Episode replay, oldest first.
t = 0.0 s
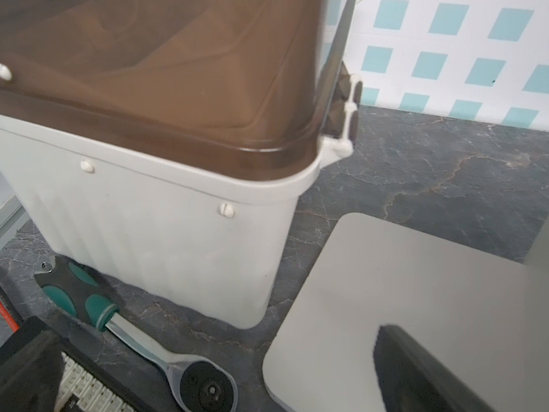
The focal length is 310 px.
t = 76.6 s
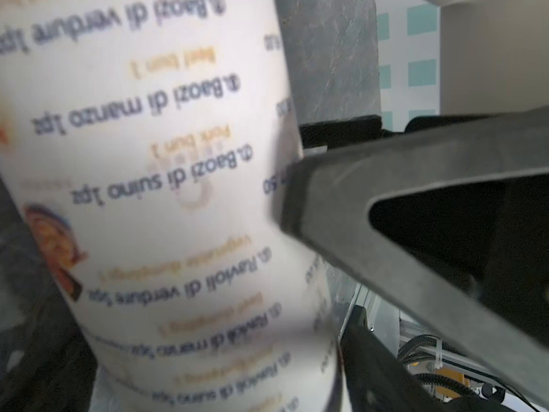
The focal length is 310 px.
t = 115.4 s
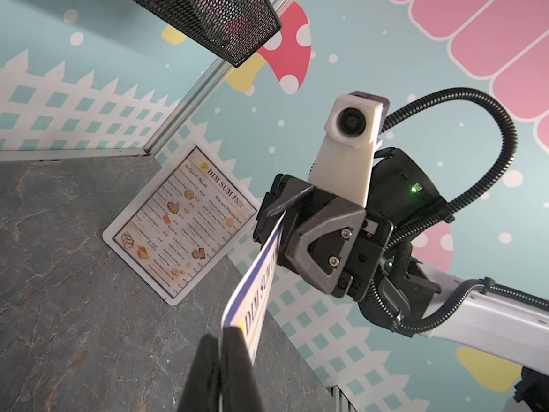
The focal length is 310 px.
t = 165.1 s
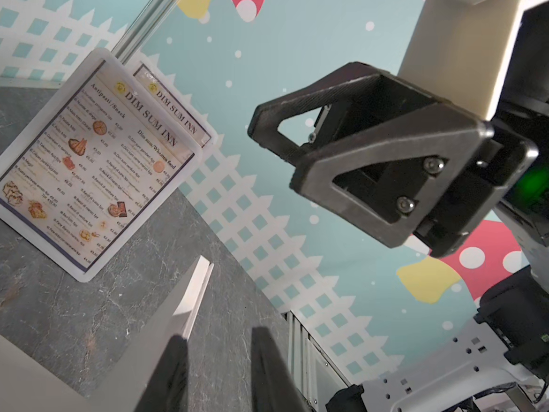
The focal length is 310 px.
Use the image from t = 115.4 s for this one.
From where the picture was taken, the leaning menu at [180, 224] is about 500 millimetres away.
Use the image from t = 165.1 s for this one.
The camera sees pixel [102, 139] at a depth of 330 millimetres.
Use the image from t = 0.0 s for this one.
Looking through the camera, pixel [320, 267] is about 240 millimetres away.
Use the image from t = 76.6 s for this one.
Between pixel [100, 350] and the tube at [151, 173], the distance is 45 millimetres.
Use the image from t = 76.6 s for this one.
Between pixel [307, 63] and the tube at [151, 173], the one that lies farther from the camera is pixel [307, 63].
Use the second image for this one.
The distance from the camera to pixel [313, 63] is 227 millimetres.
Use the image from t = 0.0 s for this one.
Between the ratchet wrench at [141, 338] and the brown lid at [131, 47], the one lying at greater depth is the ratchet wrench.
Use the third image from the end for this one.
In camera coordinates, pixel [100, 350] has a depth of 70 millimetres.
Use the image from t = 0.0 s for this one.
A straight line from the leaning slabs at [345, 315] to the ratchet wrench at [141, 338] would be 127 millimetres long.
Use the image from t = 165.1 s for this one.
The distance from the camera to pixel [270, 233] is 803 millimetres.
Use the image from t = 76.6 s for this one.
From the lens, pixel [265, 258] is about 67 millimetres away.
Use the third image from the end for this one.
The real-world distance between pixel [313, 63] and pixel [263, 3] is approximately 178 millimetres.
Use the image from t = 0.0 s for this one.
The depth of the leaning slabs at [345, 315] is 219 millimetres.
